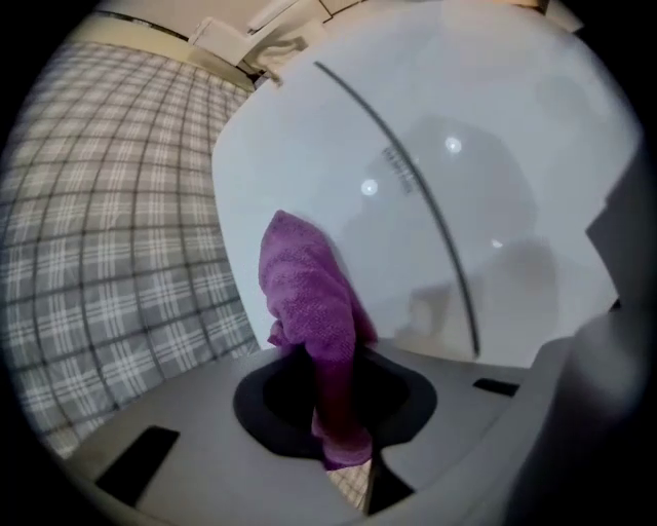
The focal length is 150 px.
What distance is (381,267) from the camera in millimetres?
100

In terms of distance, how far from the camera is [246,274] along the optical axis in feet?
0.51

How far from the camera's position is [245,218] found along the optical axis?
14.9 cm

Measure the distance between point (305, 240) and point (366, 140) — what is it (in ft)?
0.28

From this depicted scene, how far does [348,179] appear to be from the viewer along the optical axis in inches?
4.02

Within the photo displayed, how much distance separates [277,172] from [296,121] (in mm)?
53

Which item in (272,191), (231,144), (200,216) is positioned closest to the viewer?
(272,191)

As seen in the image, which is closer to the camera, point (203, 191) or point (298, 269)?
point (298, 269)

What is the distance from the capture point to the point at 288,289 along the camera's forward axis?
9.6 centimetres

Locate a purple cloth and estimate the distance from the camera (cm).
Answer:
[307, 294], 9.3 cm

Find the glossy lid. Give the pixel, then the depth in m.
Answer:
(441, 205), 0.080 m

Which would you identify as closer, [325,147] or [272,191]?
[325,147]

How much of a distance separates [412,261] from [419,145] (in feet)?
0.26

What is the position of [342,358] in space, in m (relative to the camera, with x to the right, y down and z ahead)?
(0.007, 0.056, 0.081)

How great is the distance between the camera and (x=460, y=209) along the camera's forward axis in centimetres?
7.5

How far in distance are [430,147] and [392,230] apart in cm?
6.2

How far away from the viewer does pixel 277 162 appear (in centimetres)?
12.7

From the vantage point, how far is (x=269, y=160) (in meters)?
0.13

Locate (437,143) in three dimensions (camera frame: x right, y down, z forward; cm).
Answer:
(7.0, -7.7, 7.4)
